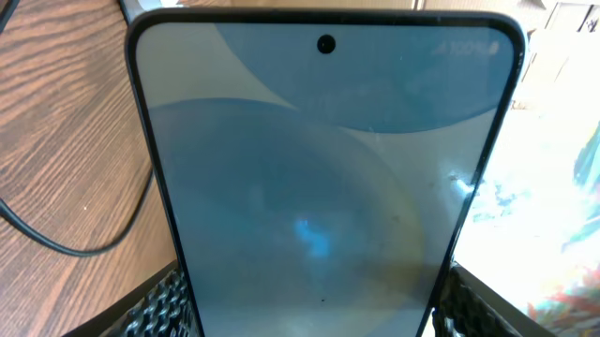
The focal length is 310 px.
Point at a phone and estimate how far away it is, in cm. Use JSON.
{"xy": [322, 113], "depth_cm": 6.3}
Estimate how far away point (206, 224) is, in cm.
7.7
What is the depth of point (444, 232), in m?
0.08
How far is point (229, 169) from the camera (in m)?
0.07
